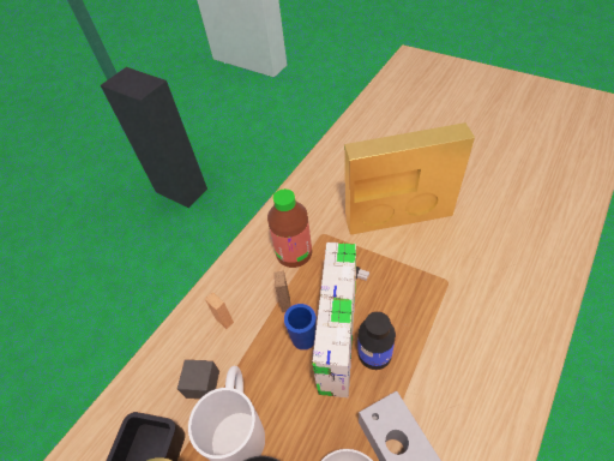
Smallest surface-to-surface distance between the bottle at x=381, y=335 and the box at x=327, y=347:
0.8 centimetres
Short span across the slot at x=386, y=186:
4.7 centimetres
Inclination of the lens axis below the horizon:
52 deg
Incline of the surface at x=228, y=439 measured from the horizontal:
0 deg
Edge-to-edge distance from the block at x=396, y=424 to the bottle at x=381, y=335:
4.4 centimetres
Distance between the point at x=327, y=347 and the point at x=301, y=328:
13.4 centimetres
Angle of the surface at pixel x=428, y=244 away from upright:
90 deg
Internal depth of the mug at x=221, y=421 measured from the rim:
8.2 centimetres
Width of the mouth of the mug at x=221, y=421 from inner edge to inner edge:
6.6 centimetres
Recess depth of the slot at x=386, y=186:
0.8 centimetres
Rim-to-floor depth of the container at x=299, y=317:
5.9 centimetres
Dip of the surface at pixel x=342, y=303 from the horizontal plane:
0 deg
